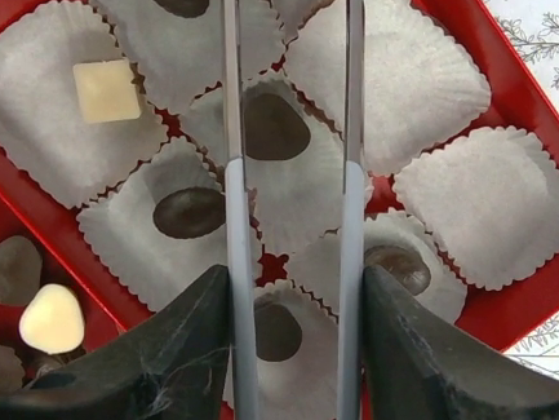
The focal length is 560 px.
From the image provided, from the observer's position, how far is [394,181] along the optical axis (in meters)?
0.280

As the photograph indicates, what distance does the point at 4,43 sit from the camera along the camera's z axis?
256 mm

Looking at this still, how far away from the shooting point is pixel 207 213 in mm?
272

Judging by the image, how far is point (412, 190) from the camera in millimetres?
282

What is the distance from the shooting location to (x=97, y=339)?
0.965 ft

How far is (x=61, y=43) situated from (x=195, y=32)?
6.3 cm

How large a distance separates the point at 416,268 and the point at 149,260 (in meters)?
0.134

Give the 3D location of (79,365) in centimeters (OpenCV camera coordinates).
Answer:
(-3.0, 2.3, 8.5)

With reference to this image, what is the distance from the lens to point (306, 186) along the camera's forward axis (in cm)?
27.6

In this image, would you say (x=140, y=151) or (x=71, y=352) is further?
(x=71, y=352)

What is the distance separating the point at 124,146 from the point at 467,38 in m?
0.165

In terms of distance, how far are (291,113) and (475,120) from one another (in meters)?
0.095

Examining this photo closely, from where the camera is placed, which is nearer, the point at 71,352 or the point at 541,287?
the point at 541,287

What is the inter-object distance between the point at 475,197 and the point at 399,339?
0.713ft

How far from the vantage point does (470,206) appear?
29.0 centimetres

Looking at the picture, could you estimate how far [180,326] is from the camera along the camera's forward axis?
9.9 centimetres

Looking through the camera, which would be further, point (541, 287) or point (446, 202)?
point (446, 202)

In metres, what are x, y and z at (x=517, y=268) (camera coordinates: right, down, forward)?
(0.122, 0.030, 0.282)

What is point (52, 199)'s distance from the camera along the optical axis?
0.877ft

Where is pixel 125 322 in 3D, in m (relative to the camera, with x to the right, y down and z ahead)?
(-0.066, 0.048, 0.243)

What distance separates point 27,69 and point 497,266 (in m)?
0.249
